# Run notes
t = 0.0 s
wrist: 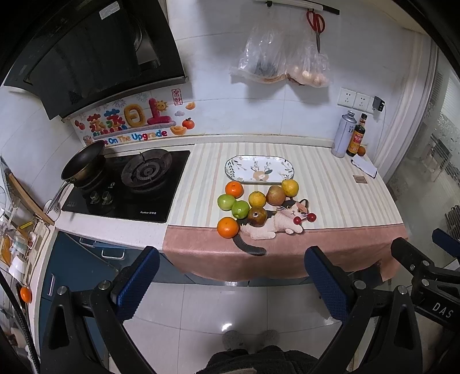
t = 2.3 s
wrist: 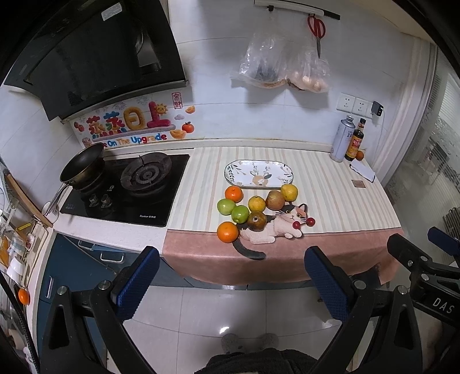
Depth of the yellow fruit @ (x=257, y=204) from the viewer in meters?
0.578

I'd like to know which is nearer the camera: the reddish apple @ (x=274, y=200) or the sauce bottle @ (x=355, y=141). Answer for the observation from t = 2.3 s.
reddish apple

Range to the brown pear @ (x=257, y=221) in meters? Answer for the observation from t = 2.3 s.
0.522

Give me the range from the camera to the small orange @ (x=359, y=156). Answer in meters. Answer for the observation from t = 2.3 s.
0.766

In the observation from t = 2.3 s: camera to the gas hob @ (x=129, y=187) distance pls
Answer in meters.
0.656

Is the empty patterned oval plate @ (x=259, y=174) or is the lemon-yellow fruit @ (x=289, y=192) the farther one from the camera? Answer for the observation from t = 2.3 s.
empty patterned oval plate

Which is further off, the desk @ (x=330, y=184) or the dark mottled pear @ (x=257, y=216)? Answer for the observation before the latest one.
desk

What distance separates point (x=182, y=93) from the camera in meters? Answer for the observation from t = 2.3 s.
0.658

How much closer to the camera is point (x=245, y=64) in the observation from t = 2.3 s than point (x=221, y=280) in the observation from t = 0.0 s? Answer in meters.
0.202

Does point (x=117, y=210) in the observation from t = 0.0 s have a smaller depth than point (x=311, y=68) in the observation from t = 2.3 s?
No

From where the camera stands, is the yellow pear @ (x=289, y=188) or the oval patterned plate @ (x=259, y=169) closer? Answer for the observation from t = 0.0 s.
yellow pear

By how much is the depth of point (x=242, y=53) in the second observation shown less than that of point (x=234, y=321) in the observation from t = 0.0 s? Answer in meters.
0.440

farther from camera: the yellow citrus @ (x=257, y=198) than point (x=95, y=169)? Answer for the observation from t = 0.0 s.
No

